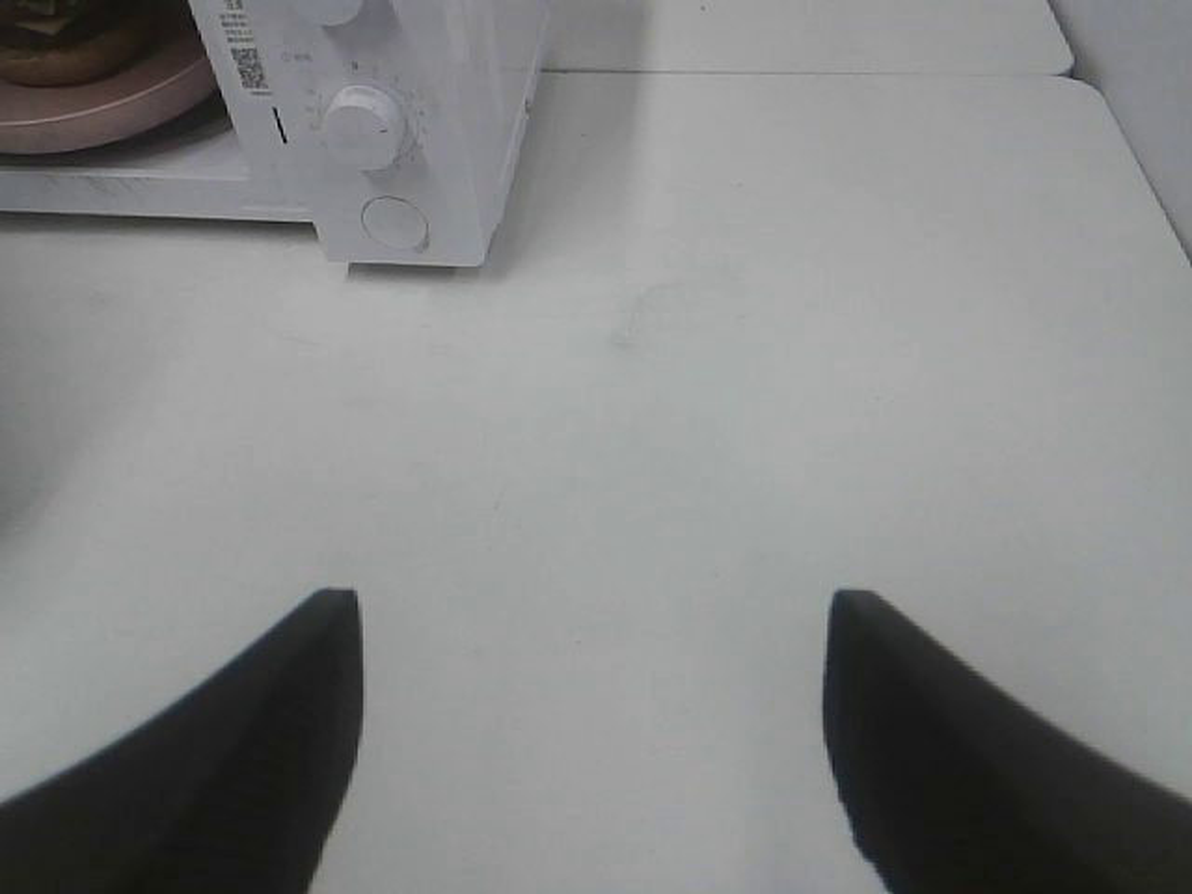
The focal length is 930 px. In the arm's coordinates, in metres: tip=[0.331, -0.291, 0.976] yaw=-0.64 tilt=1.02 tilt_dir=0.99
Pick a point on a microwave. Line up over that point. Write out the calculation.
Microwave: at (362, 120)
Spot straight below the gripper: below the picture
Gap right in the picture ≈ -0.119 m
Gap up in the picture ≈ 0.331 m
Picture right, in the arm's axes = (cos(yaw), sin(yaw)) = (cos(-0.64), sin(-0.64)) = (0.802, -0.597)
Picture up, in the arm's axes = (-sin(yaw), cos(yaw)) = (0.597, 0.802)
Move = gap right × picture right + gap up × picture up = -0.119 × (0.802, -0.597) + 0.331 × (0.597, 0.802) = (0.102, 0.337) m
New position = tip + move = (0.331, -0.291) + (0.102, 0.337) = (0.433, 0.046) m
Distance to move = √(0.102² + 0.337²) = 0.352 m
Lined up before moving (within 0.02 m)? 0.352 ≥ 0.02, so no
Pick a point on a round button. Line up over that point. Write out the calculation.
Round button: at (392, 218)
Spot straight below the gripper: below the picture
Gap right in the picture ≈ -0.125 m
Gap up in the picture ≈ 0.342 m
Picture right, in the arm's axes = (cos(yaw), sin(yaw)) = (cos(-0.64), sin(-0.64)) = (0.802, -0.597)
Picture up, in the arm's axes = (-sin(yaw), cos(yaw)) = (0.597, 0.802)
Move = gap right × picture right + gap up × picture up = -0.125 × (0.802, -0.597) + 0.342 × (0.597, 0.802) = (0.104, 0.349) m
New position = tip + move = (0.331, -0.291) + (0.104, 0.349) = (0.435, 0.058) m
Distance to move = √(0.104² + 0.349²) = 0.364 m
Lined up before moving (within 0.02 m)? 0.364 ≥ 0.02, so no
